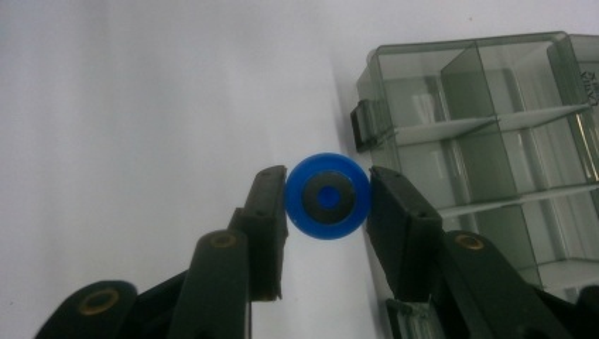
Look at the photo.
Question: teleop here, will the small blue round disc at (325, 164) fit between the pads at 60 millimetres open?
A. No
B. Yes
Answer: B

